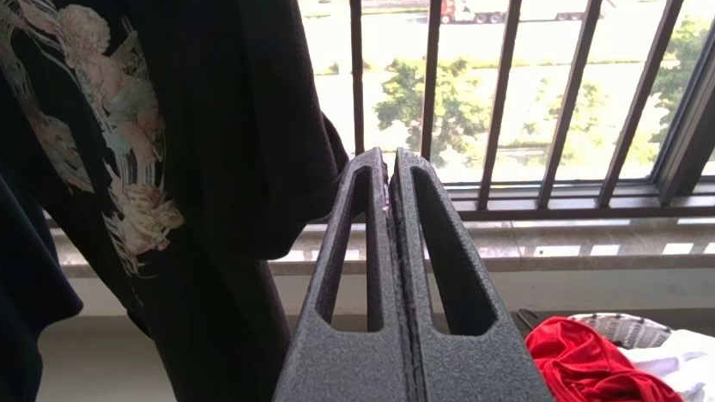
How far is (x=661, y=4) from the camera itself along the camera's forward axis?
929 mm

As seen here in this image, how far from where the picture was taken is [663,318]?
4.388ft

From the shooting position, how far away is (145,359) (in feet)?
4.310

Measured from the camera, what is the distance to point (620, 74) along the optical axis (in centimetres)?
102.9

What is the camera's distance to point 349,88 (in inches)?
40.12

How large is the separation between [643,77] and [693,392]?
20.60 inches

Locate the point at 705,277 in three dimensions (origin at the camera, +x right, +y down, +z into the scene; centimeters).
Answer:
(74.0, 16.1, 123.3)

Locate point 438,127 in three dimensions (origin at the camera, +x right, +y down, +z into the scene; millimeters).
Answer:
(153, -144, 1101)

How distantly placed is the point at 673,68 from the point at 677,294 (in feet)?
1.729

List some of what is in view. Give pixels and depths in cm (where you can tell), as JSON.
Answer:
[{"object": "red garment", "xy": [603, 389], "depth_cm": 87.2}, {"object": "black printed T-shirt", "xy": [71, 89]}, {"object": "small white laundry basket", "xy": [625, 325], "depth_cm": 99.8}]

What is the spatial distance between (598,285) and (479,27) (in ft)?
2.121

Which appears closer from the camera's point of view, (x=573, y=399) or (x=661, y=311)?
(x=573, y=399)

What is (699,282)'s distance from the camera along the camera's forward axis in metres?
1.248

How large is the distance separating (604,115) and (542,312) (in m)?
0.483

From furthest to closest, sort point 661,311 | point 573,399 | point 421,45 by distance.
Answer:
point 661,311 → point 421,45 → point 573,399

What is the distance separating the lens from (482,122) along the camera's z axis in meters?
1.093

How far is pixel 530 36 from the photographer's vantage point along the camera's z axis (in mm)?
962

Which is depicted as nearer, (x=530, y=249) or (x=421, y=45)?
(x=421, y=45)
